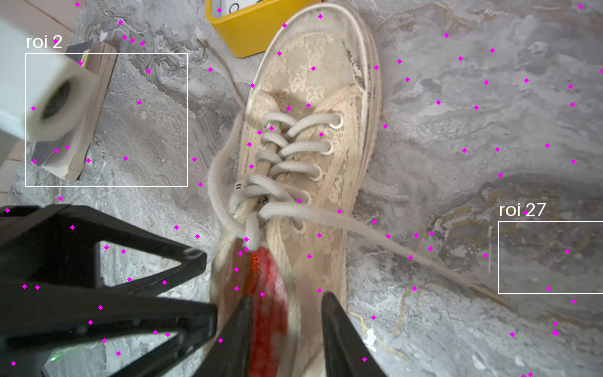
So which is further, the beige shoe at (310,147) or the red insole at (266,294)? The beige shoe sits farther back.
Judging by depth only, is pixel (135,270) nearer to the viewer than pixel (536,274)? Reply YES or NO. NO
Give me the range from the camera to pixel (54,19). Looks like 358 mm.
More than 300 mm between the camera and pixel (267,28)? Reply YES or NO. NO
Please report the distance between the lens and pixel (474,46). Around 146 mm.
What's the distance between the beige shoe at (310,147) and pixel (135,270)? Straight line: 238 mm.
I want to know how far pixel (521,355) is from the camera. Roughly 119 mm.
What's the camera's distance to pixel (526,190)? It's roughly 127 mm from the lens.
